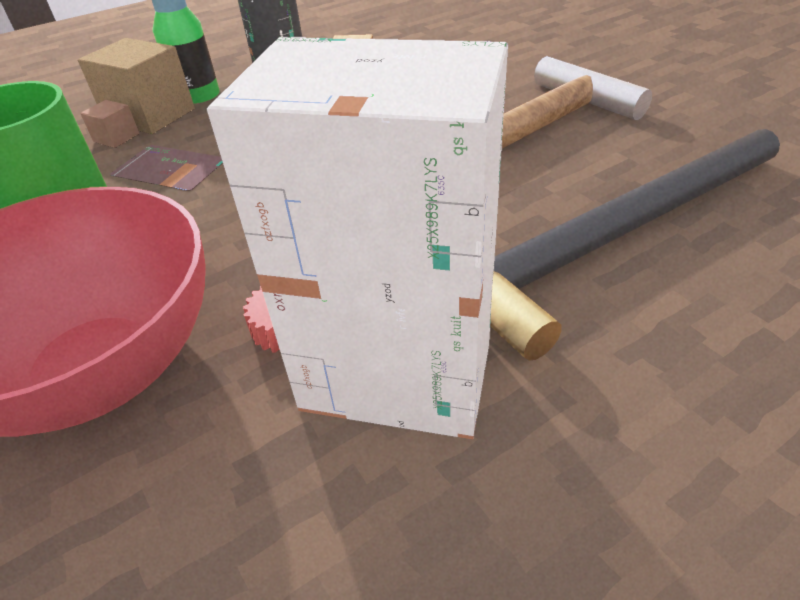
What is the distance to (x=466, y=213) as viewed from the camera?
19.7cm

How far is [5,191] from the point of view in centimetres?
34.7

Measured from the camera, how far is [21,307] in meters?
0.355

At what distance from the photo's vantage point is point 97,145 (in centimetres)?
54.3

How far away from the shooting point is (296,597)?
0.240m

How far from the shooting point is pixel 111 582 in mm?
249

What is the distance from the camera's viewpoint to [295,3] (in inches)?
22.58

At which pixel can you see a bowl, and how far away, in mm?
(91, 302), 370 mm

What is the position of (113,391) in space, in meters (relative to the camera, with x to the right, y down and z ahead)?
(-0.132, 0.042, 0.269)

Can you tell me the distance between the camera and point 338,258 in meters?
0.225

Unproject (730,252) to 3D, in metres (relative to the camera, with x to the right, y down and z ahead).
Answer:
(0.215, -0.031, 0.379)

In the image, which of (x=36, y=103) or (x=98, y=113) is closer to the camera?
(x=36, y=103)

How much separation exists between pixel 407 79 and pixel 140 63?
1.376ft

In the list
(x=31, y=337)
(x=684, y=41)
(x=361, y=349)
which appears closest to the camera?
(x=361, y=349)

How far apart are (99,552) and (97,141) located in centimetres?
41.3

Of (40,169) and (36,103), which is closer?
(40,169)

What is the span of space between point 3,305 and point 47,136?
0.342 ft

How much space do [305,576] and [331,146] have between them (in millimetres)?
176
